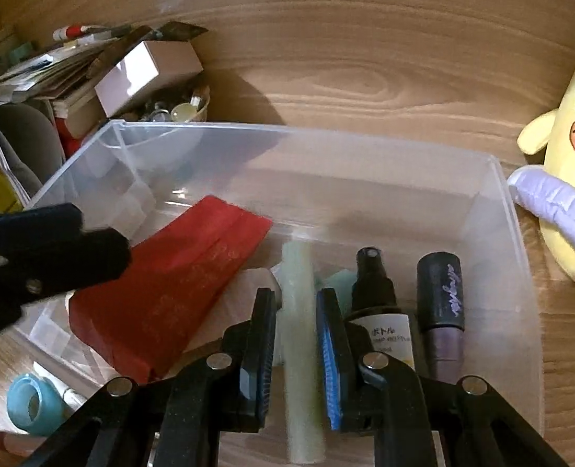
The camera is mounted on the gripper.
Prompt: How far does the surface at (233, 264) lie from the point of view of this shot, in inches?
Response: 6.8 inches

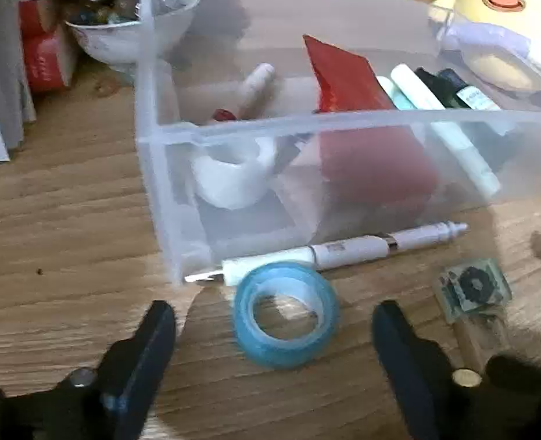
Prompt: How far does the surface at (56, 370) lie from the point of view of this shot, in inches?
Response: 4.5 inches

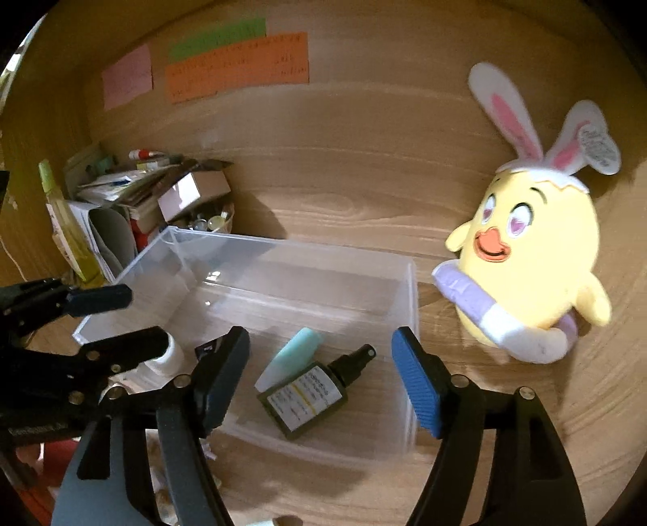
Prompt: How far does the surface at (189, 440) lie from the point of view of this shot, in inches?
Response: 1.9 inches

